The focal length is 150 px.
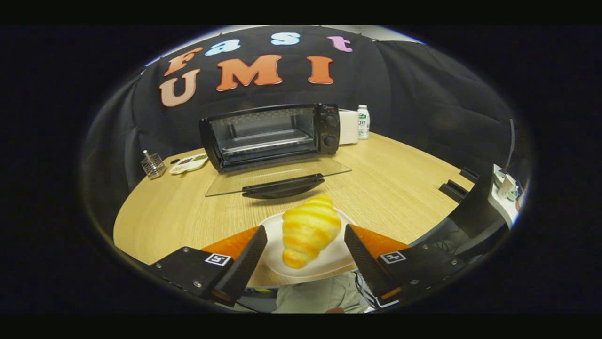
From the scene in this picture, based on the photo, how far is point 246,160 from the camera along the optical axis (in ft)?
1.248

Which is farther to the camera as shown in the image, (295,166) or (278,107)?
(295,166)

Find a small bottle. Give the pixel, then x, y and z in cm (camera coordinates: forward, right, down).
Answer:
[363,121], at (56.3, 24.1, -25.7)

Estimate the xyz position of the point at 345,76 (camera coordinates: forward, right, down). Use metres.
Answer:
(0.782, 0.268, -0.741)

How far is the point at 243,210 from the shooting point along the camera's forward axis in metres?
0.258

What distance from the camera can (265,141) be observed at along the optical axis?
40.8 cm

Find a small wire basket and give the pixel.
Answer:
(153, 165)

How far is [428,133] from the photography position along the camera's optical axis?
77.0cm

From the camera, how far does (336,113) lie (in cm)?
36.3

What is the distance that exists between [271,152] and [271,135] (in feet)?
0.368

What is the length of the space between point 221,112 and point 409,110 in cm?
126.0

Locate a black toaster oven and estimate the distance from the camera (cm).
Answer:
(270, 135), 46.7 cm

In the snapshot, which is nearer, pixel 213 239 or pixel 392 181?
pixel 213 239

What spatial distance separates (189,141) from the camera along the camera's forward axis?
77.7 centimetres

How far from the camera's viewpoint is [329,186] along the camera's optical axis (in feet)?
1.044

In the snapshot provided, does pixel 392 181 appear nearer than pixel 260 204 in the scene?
No

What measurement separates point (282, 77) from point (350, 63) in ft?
1.554

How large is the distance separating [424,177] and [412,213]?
18.7 centimetres

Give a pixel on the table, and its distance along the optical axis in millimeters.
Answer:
(400, 183), 316 millimeters

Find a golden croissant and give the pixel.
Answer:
(308, 230)

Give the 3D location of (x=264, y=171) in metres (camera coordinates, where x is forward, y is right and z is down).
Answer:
(0.387, -0.104, -0.012)

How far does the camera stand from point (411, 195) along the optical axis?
27.4 centimetres

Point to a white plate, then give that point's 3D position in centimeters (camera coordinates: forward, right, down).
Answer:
(332, 263), at (15.4, 3.3, 12.0)
